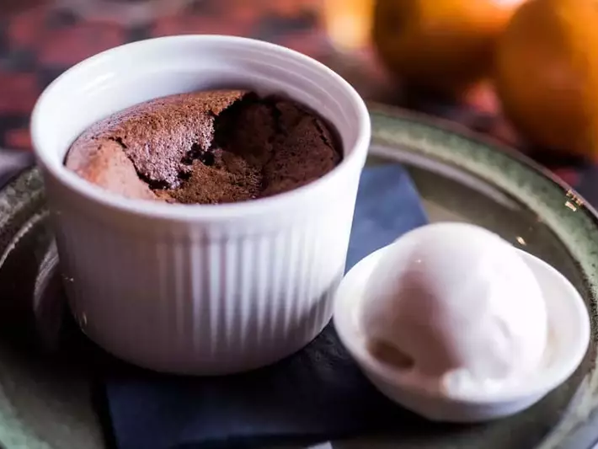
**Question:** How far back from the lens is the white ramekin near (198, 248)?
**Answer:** 31 cm, roughly.

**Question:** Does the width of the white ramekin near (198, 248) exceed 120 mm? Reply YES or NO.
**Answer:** NO

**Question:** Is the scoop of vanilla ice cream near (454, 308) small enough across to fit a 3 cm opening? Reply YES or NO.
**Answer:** NO

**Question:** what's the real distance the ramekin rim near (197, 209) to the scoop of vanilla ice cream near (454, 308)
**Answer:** That's roughly 7 cm.

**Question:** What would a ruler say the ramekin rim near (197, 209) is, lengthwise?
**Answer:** I'd put the ramekin rim near (197, 209) at 8 cm.

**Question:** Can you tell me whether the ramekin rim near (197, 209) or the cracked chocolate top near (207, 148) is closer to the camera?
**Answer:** The ramekin rim sits closer.

